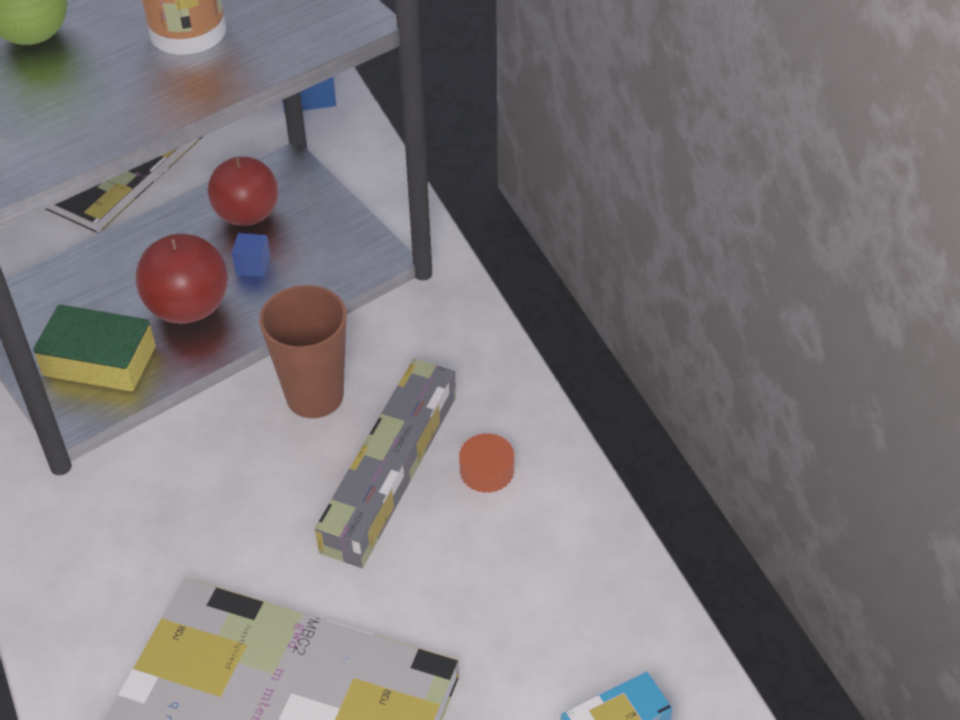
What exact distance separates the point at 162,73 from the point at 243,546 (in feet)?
1.29

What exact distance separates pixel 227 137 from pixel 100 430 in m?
0.41

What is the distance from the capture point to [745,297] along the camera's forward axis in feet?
5.75

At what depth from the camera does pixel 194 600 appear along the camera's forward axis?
1.20 meters

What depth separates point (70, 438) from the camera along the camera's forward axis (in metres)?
1.32

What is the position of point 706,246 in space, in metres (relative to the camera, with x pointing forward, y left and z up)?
(1.806, -0.271, 0.136)

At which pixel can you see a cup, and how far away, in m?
(311, 365), 1.285 m

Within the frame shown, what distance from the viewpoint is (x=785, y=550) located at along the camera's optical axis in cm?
188.2

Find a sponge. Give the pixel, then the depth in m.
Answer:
(95, 347), 1.340 m

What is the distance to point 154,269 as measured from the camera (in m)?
1.36

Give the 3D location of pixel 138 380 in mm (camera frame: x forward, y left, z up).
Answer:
(1359, 307, -18)

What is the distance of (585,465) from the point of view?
4.309 ft

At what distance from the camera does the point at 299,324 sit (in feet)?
4.39

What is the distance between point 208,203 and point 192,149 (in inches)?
4.23

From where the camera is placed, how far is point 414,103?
1298 mm

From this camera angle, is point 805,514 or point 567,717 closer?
point 567,717

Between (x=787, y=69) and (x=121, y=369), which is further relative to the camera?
(x=787, y=69)

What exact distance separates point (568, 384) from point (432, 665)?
1059mm

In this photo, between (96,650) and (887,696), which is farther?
(887,696)
